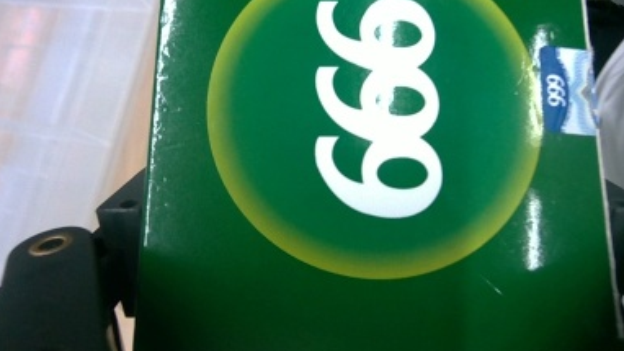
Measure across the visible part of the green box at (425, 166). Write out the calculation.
Physical span ≈ 9.0 cm
Edge pixels: (149, 166), (598, 166)
Apparent span = 598 − 149 = 449 px
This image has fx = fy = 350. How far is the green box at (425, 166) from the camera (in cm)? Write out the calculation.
Depth = focal length × physical span ÷ apparent span = 350 × 9.0 ÷ 449 = 7.0 cm
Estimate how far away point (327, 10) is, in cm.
7.4
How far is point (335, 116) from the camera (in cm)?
7.1
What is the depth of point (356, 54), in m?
0.073
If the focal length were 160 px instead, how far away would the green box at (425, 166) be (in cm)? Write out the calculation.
Depth = focal length × physical span ÷ apparent span = 160 × 9.0 ÷ 449 = 3.2 cm
